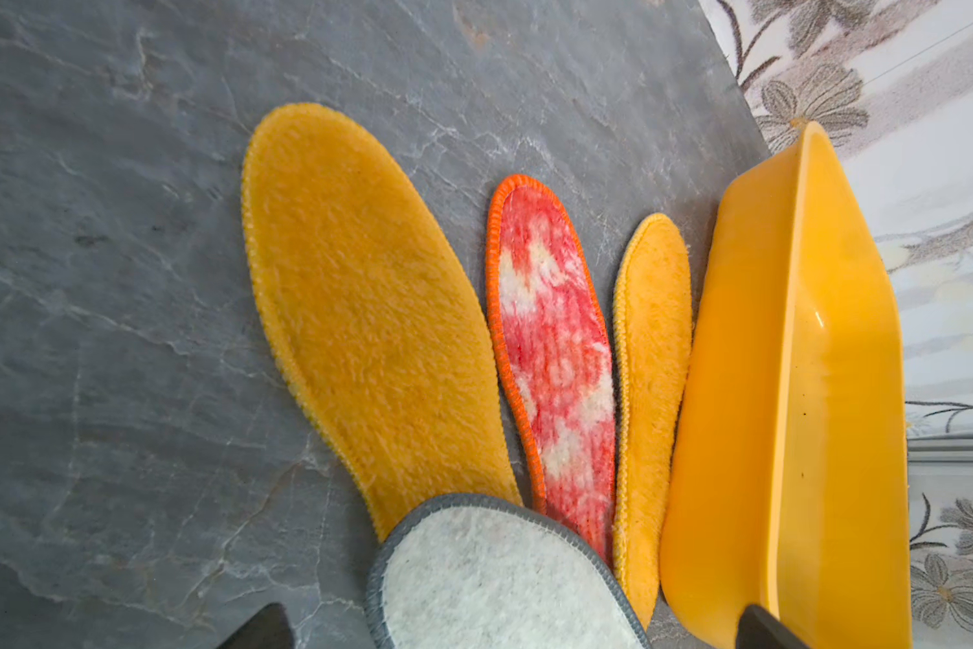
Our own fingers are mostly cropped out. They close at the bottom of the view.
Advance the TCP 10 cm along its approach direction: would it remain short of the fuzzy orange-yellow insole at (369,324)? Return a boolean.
False
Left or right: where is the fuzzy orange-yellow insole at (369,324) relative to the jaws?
Left.
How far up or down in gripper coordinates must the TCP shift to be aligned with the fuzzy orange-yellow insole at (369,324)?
Up: 3.7 cm.
